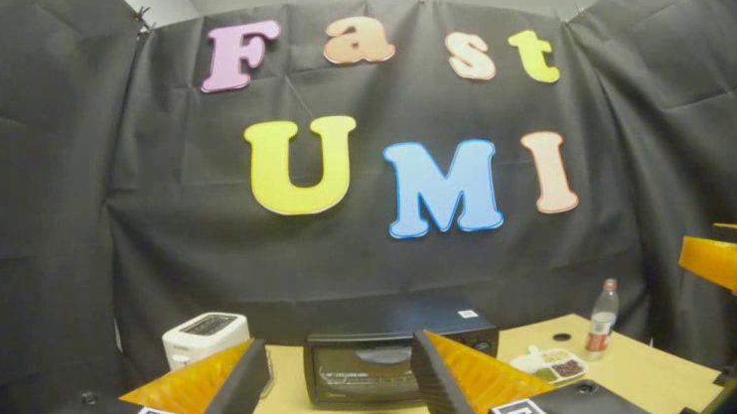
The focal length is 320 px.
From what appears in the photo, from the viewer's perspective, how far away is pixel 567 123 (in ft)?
3.36

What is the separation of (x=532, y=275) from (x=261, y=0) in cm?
295.3

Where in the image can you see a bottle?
(601, 318)

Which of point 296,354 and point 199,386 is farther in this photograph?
point 296,354

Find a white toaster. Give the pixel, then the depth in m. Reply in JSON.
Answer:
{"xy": [205, 337], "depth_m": 0.558}

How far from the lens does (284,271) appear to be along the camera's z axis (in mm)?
906

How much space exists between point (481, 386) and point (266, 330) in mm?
939

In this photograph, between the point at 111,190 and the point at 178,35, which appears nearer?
the point at 111,190

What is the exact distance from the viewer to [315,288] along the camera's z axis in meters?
0.91

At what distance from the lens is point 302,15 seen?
1.07m

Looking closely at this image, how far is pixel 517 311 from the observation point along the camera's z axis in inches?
35.14

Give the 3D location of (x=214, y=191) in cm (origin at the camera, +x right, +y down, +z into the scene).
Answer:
(-48.4, -5.4, 91.5)

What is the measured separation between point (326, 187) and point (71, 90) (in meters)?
0.96

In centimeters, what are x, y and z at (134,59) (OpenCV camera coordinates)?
(-96.6, -71.1, 92.8)

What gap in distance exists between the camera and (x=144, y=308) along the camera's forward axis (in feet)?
2.73

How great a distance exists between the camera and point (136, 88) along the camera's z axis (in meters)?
0.91

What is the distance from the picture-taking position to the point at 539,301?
89.4 centimetres

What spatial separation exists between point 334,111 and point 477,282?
2.507ft

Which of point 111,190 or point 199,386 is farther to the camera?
point 111,190

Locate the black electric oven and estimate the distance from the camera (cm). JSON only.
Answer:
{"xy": [386, 357], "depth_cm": 51.7}
